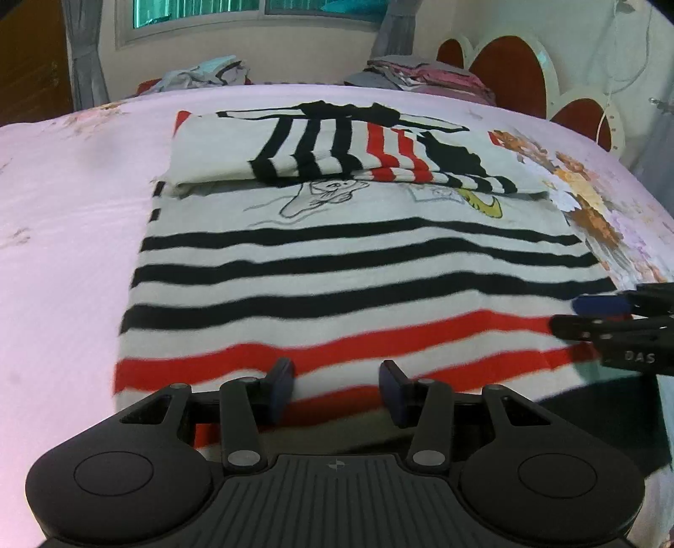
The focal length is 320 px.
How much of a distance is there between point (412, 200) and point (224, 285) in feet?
0.605

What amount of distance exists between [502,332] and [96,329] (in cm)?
25.5

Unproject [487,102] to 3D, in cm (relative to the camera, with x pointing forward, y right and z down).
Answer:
(104.3, 62.3, -79.9)

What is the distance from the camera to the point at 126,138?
0.318 metres

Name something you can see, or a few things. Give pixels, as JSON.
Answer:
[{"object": "pink bed sheet", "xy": [63, 211]}]

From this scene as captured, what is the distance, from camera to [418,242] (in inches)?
9.08

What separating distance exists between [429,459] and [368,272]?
0.507 feet

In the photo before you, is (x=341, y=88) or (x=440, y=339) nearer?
(x=440, y=339)

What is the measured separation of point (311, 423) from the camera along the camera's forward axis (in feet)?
0.451

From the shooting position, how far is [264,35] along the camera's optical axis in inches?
52.31

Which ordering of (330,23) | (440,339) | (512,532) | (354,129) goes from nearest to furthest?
(512,532)
(440,339)
(354,129)
(330,23)

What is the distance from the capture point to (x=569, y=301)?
218 mm

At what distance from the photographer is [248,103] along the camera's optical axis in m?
0.417

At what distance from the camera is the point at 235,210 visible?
23.5 cm

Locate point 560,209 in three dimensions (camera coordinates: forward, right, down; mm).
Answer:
(343, 302, -113)

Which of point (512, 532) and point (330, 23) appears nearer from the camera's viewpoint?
point (512, 532)

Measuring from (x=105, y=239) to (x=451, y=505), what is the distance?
0.884 ft

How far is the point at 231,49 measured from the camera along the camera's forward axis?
1.332 meters
